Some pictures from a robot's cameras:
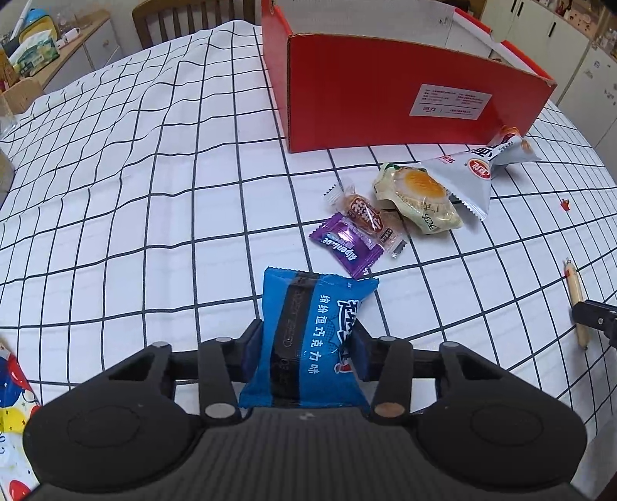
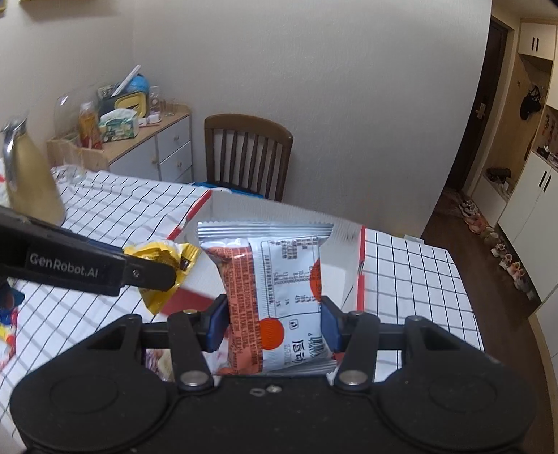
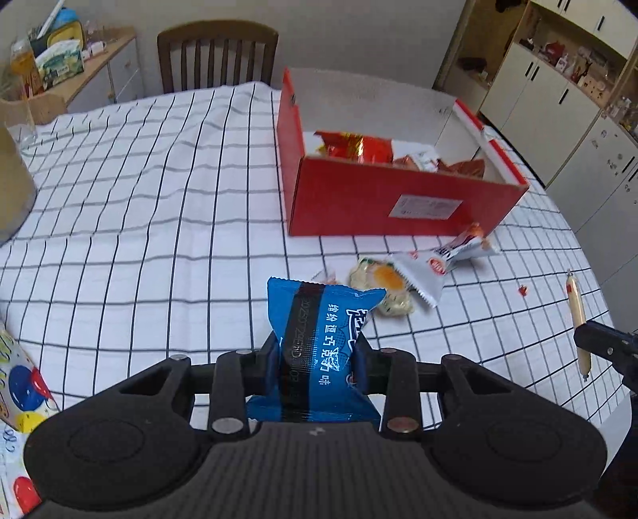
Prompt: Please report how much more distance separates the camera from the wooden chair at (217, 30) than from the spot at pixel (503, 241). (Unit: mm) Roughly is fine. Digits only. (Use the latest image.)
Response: 375

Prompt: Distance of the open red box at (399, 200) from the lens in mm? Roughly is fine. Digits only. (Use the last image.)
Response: 277

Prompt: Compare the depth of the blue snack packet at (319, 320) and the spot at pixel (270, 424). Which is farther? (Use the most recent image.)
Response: blue snack packet at (319, 320)

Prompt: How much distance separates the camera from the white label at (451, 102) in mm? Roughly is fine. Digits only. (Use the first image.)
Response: 193

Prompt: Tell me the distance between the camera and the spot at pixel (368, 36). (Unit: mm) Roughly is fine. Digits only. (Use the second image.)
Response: 835

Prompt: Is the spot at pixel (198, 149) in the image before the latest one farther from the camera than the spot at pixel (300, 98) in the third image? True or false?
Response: True

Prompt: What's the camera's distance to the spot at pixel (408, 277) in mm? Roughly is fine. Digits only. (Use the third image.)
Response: 288

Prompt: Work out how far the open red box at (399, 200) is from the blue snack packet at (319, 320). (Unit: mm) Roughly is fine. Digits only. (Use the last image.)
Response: 184

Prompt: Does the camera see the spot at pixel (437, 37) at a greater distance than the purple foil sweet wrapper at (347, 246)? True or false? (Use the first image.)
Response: True

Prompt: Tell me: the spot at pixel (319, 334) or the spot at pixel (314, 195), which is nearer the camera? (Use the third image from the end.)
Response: spot at pixel (319, 334)

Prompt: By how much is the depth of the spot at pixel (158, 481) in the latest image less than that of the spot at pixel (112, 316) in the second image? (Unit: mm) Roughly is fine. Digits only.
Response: 310

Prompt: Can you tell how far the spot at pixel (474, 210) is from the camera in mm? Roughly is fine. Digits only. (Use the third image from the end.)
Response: 189

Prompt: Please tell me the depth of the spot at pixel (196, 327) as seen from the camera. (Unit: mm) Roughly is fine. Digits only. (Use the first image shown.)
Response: 164

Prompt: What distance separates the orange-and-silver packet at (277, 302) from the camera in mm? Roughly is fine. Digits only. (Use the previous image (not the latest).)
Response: 119

